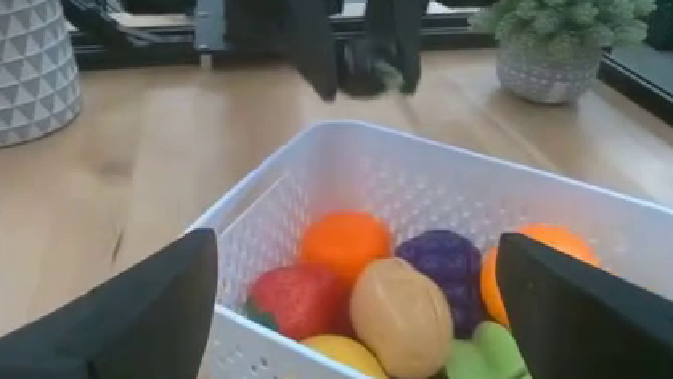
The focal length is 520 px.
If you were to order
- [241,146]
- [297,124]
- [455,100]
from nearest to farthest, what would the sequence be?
[241,146]
[297,124]
[455,100]

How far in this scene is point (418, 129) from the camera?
1.541 feet

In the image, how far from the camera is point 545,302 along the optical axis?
0.091 meters

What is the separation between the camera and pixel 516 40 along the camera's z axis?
0.480 m

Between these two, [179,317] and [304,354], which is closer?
[179,317]

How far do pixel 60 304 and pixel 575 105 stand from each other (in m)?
0.481

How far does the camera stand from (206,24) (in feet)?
1.944

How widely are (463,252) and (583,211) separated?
6.3 centimetres

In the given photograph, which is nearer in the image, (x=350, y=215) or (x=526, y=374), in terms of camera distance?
(x=526, y=374)

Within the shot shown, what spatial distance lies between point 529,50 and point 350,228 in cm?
29.0

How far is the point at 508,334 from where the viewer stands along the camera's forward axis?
0.773ft

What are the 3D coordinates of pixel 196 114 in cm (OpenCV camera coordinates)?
(-13.0, -6.9, 47.4)

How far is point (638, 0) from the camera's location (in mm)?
460

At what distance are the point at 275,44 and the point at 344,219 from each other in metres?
0.117

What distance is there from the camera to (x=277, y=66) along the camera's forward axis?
0.570 m

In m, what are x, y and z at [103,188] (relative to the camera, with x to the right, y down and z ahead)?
(-0.173, -0.001, 0.377)

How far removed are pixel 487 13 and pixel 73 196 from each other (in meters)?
0.402

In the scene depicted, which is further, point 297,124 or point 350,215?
point 297,124

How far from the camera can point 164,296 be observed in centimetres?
7.3

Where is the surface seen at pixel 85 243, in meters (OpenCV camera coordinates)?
(-0.162, 0.035, 0.329)

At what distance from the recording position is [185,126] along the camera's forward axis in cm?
45.6

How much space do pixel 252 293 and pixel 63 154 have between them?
0.250 metres

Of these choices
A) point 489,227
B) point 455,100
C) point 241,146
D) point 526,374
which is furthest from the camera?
point 455,100
